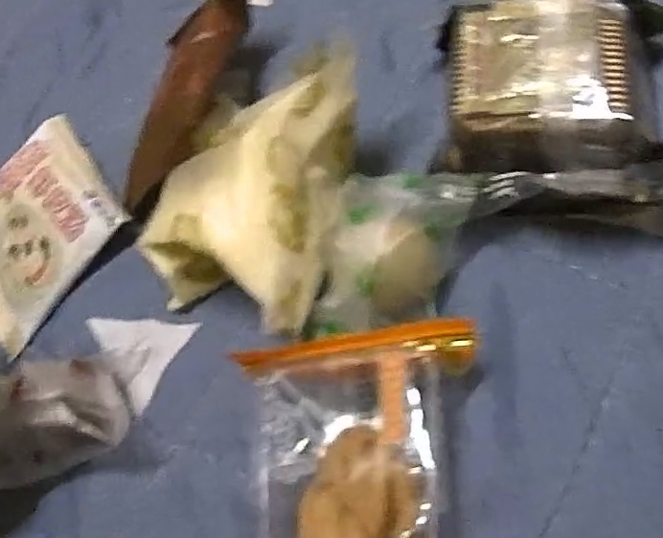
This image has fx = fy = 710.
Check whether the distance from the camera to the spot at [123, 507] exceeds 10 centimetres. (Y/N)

Y

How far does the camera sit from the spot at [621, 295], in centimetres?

Looks like 18.1 centimetres.

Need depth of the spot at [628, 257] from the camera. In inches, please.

That's 7.3 inches.

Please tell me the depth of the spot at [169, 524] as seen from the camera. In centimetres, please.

18.5 centimetres.

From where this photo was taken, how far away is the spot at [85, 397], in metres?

Close to 0.204 metres.

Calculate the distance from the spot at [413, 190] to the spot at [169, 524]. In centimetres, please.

About 11.4 centimetres apart.

